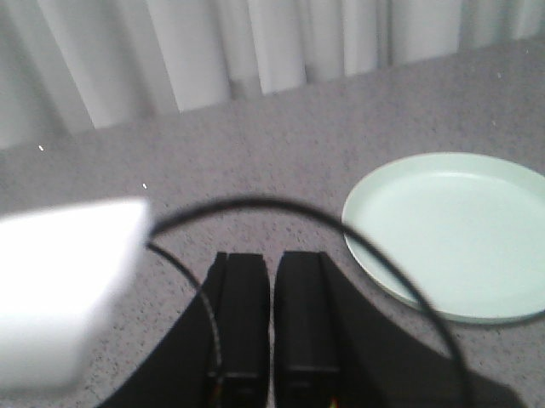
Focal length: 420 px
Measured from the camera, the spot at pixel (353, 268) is 34.2 cm away.
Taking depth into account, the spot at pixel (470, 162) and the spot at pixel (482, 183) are 2.3 cm apart.
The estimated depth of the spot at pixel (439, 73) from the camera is 59.8 cm.
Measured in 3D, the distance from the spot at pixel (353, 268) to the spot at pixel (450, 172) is 15.0 cm.
